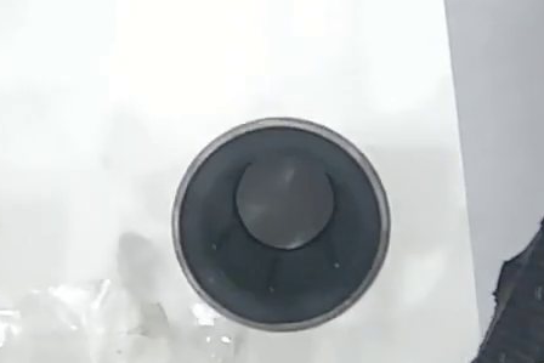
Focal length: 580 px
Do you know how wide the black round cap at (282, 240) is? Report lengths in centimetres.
Somewhere near 4.9 cm.
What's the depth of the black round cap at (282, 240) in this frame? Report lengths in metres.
It's about 0.150 m away.
